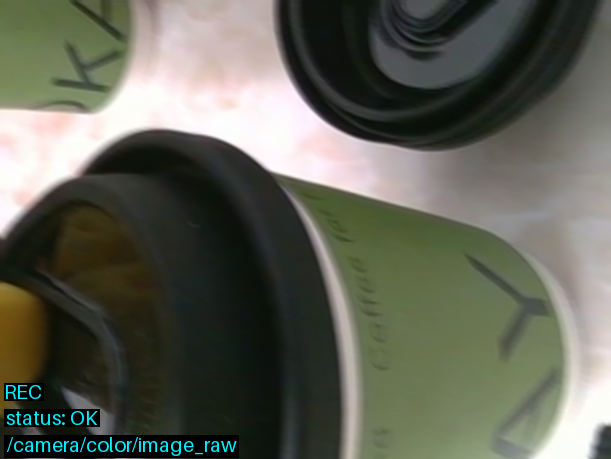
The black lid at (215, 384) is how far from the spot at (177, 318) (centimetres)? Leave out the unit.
1.0
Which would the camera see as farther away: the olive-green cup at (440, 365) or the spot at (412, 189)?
spot at (412, 189)
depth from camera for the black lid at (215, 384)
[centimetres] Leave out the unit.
10.2
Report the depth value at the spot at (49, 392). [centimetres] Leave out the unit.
13.9
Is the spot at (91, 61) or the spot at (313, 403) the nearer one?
spot at (313, 403)
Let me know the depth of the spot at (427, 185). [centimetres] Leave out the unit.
22.3
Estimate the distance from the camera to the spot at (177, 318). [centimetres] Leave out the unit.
10.2
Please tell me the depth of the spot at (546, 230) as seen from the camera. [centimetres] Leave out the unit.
19.6
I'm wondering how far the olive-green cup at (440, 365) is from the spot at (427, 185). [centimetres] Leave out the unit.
9.8
